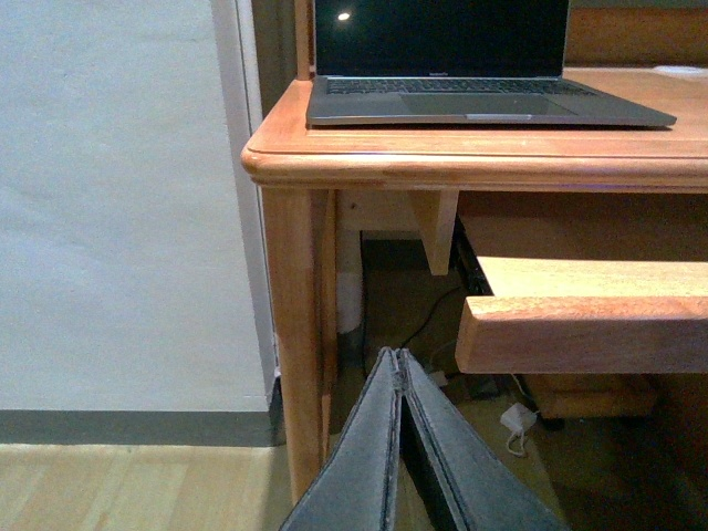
Q: Is the desk leg near 293,212 positioned to the left or right of the gripper in this frame?
A: left
Q: Is the desk leg near 293,212 beyond where the jaws end up after a 15 inches advance along their pointing direction? Yes or no?
A: no
